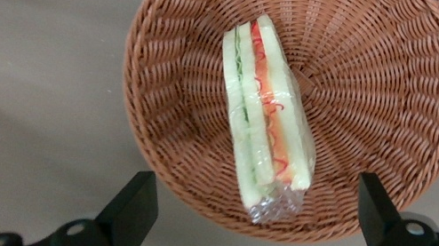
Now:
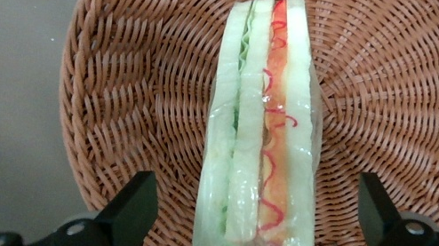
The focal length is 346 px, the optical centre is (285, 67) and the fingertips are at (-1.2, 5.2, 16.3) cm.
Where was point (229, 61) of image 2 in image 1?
[232, 78]
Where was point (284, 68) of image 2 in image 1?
[267, 73]
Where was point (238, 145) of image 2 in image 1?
[251, 130]
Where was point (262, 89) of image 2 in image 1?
[257, 91]
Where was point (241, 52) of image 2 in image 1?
[237, 69]
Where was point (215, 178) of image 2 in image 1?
[243, 154]
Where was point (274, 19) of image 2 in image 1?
[253, 39]
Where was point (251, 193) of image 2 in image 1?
[264, 156]
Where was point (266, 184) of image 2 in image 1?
[273, 148]
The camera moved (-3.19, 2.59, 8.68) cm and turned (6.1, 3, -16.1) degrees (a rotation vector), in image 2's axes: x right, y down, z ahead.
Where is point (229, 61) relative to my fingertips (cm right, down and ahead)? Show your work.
Same point in image 1: (232, 78)
Lens distortion: small
Corrected for the turn = (232, 78) rotated by (-6.1, -3, 16.1) degrees = (207, 97)
Disparity in y = 97 - 61 = 36 px
Pixels from centre = 97 - 67 = 30 px
Depth = (focal length · move down - pixels from centre · move ahead) / disparity = (346 · 2.59 - 30 · 8.68) / 36 = (896.14 - 260.4) / 36 = 635.74 / 36 = 17.7 cm
Right of the camera = (x - centre x) · depth / focal length = (229 - 285) · 17.7 / 346 = -2.9 cm
Down from the camera = (y - centre y) · depth / focal length = (61 - 67) · 17.7 / 346 = -0.3 cm
Offset = (right, down, depth) - fingertips = (-2.9, -0.3, 17.7) - (-1.2, 5.2, 16.3) = (-1.7, -5.5, 1.4) cm
Between the fingers? no
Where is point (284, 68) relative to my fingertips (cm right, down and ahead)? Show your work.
Same point in image 1: (267, 73)
Lens distortion: small
Corrected for the turn = (267, 73) rotated by (-6.1, -3, 16.1) degrees = (243, 102)
Disparity in x = 243 - 284 = -41 px
Pixels from centre = 243 - 285 = -42 px
Depth = (focal length · move right - pixels from centre · move ahead) / disparity = (346 · (-3.19) - (-42) · 8.68) / (-41) = (-1103.74 - (-364.56)) / (-41) = -739.18 / (-41) = 18.0 cm
Right of the camera = (x - centre x) · depth / focal length = (284 - 285) · 18.0 / 346 = -0.1 cm
Down from the camera = (y - centre y) · depth / focal length = (68 - 67) · 18.0 / 346 = 0.1 cm
Offset = (right, down, depth) - fingertips = (-0.1, 0.1, 18.0) - (-1.2, 5.2, 16.3) = (1.1, -5.1, 1.7) cm
Between the fingers? no
